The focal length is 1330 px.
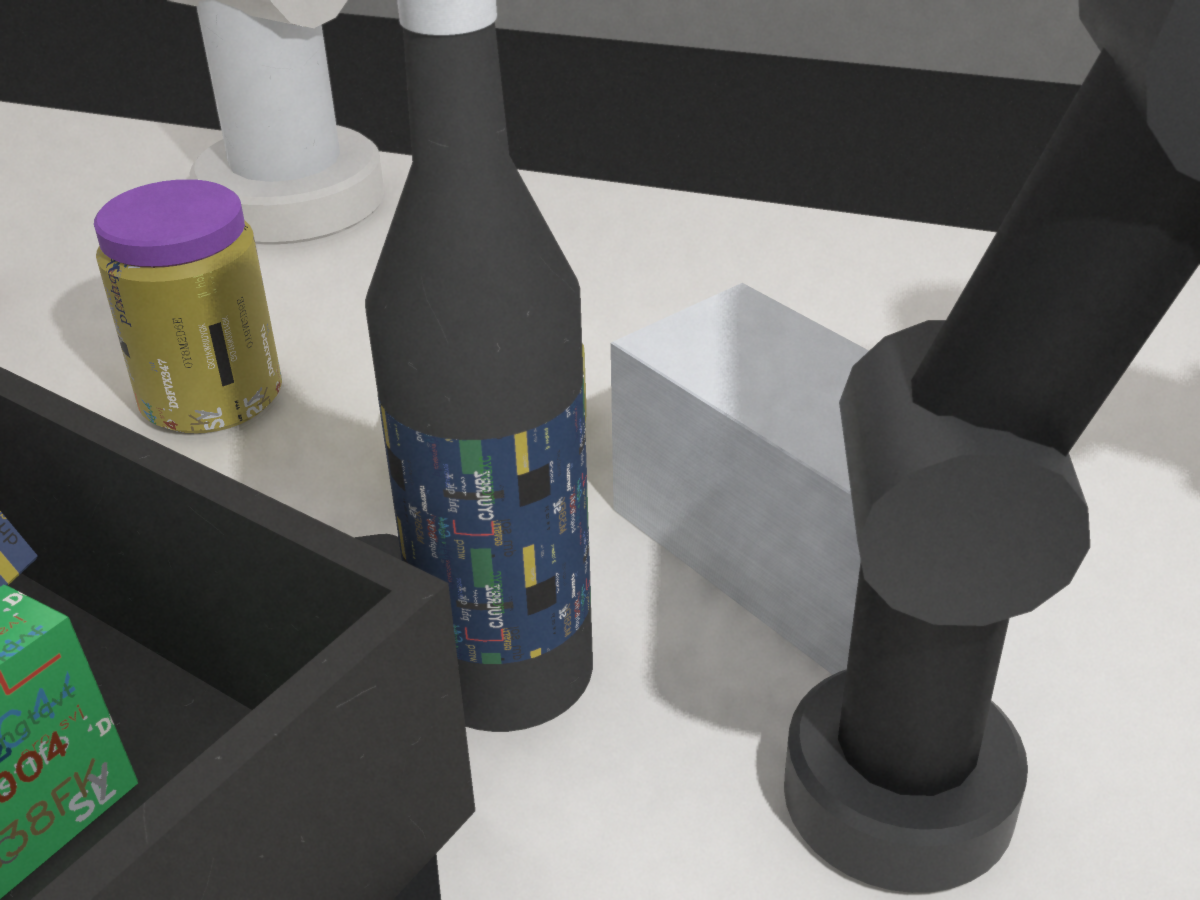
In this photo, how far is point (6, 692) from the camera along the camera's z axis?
0.464 m

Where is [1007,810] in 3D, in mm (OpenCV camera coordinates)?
(145, 129, 474)

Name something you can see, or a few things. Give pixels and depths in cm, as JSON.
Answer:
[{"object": "box", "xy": [744, 459], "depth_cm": 55.9}]

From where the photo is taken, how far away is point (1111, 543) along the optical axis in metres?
0.637

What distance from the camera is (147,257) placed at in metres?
0.657

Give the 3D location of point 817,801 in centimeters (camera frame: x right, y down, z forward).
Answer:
(7.9, 12.7, 48.1)

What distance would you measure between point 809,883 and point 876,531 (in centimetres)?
16.7

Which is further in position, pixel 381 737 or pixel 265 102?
pixel 265 102

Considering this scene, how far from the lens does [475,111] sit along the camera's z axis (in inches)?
16.35

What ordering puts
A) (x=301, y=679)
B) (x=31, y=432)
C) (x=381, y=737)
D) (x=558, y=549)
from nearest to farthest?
1. (x=301, y=679)
2. (x=381, y=737)
3. (x=558, y=549)
4. (x=31, y=432)

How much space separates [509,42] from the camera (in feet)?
11.149

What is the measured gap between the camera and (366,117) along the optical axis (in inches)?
119.25

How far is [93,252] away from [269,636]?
482 mm

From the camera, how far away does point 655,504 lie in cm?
63.0

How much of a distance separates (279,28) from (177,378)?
0.888 ft

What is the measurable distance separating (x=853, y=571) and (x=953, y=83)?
9.305 feet

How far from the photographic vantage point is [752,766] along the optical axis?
0.533m

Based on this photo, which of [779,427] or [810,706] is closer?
[810,706]
